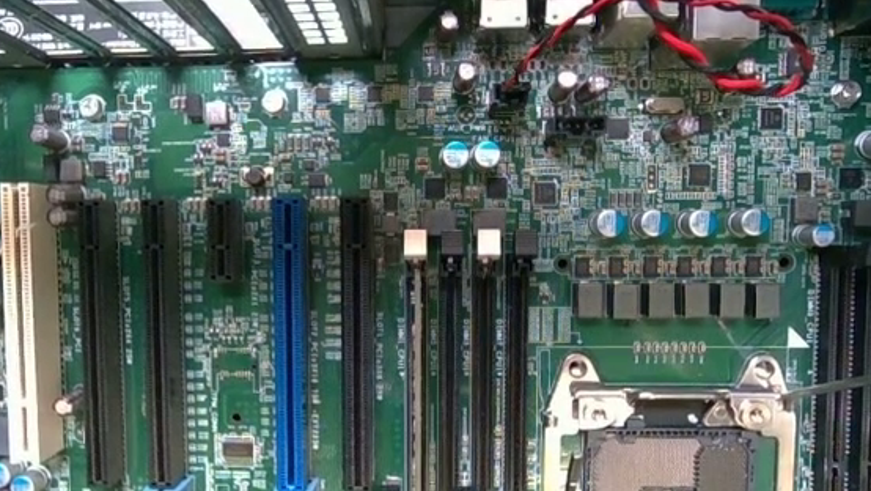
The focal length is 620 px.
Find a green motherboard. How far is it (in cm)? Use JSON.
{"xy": [670, 310], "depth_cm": 18.1}
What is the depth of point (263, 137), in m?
0.19
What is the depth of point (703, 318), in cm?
18.7
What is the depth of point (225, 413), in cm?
19.8
